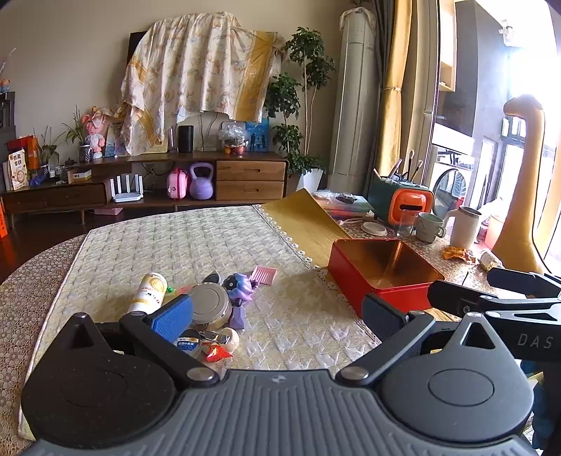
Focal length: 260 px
the spot at pixel (233, 198) depth from viewpoint ... 1.86 meters
the spot at pixel (354, 112) ↔ the spot at pixel (299, 358) distance ... 1.84 meters
range to the spot at pixel (299, 358) ... 0.33 meters
closer to viewer the spot at pixel (354, 112) vs the spot at pixel (300, 273) ... the spot at pixel (300, 273)
range to the spot at pixel (106, 221) ... 1.70 meters
